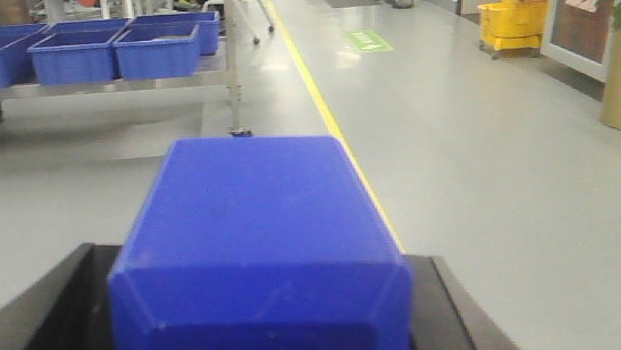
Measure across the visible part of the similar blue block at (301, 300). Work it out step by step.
Physical span ≈ 4.3 cm
Endpoints: (109, 300), (410, 300)
Apparent span = 410 - 109 = 301 px
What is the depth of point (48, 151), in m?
2.812
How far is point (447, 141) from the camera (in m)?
2.656
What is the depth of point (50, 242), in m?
2.064
